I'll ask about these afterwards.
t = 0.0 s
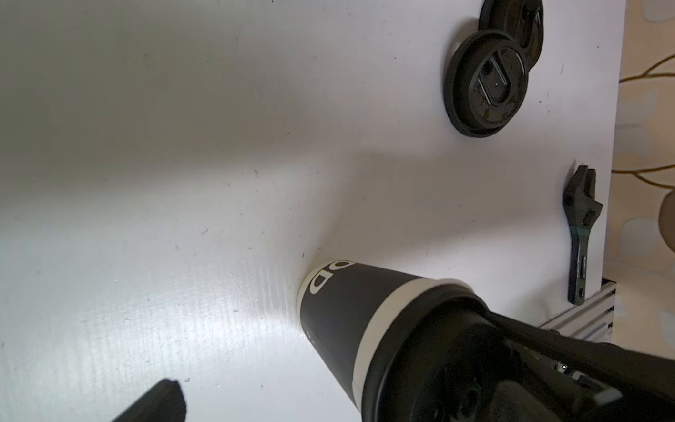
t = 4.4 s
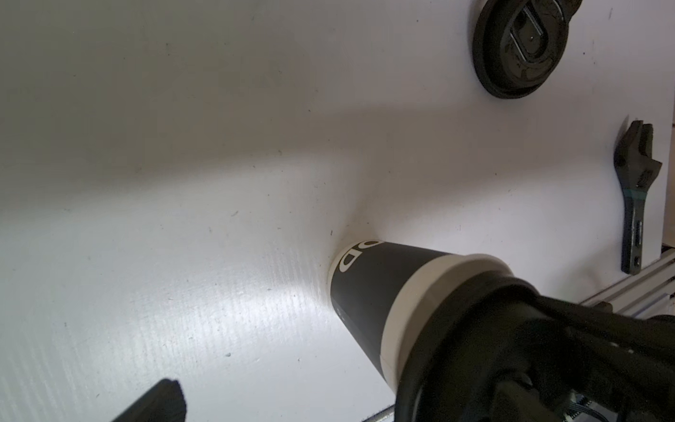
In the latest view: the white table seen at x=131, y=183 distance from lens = 7 inches
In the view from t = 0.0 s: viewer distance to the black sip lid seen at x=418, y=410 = 5 inches
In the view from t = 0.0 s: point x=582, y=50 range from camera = 16 inches
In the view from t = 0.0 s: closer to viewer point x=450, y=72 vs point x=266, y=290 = point x=266, y=290
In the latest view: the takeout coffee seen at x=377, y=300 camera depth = 7 inches
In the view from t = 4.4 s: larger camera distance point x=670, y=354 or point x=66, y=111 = point x=66, y=111
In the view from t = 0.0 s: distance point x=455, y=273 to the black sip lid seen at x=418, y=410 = 9 inches
